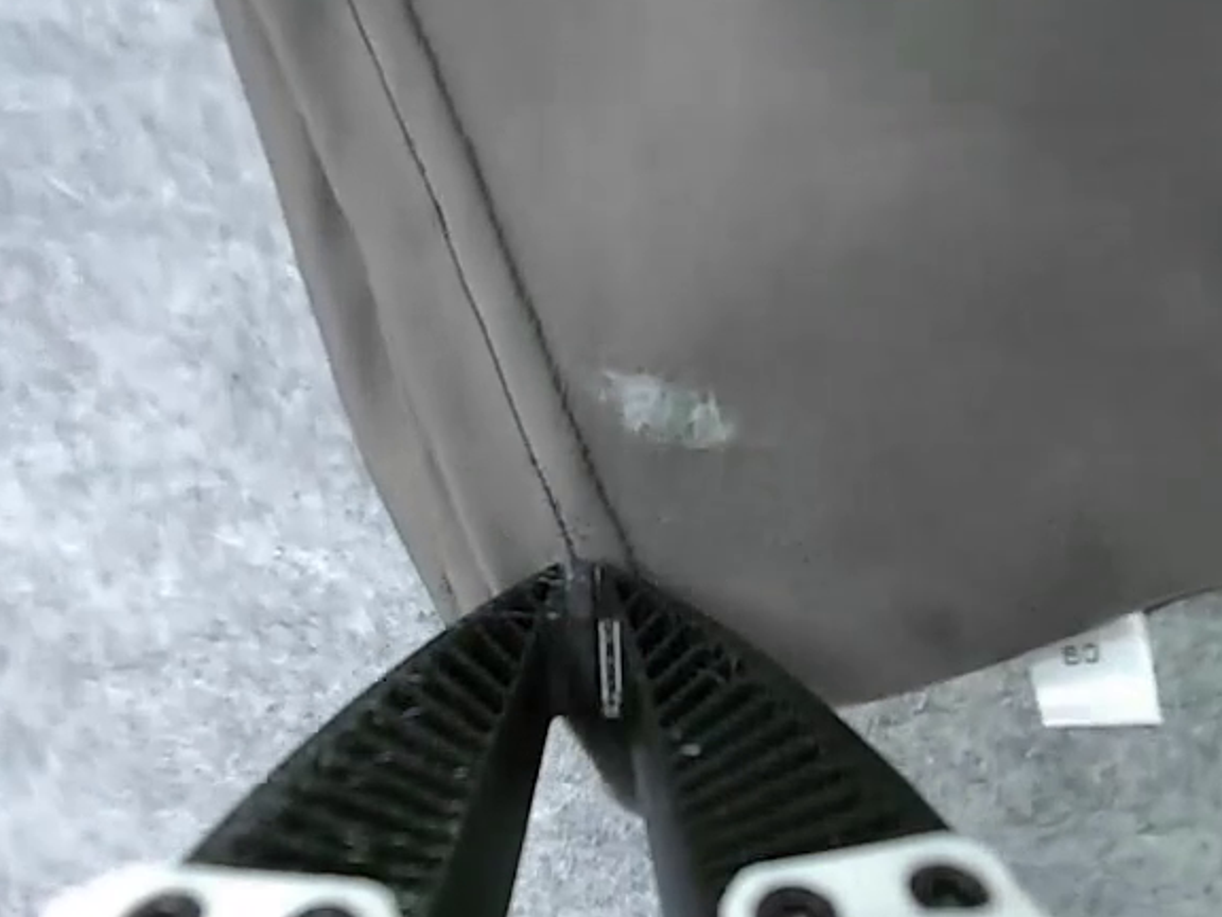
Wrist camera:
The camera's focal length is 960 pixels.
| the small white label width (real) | 1.8 centimetres. |
